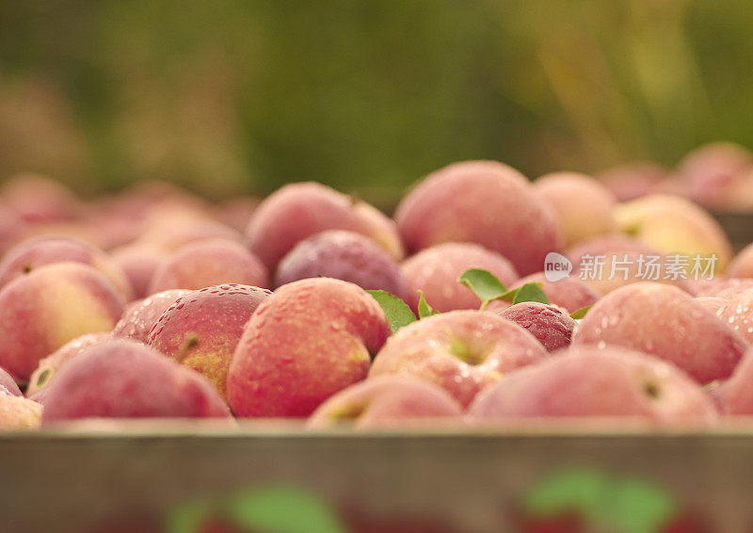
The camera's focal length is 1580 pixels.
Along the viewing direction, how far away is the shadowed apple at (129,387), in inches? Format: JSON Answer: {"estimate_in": 25.1}
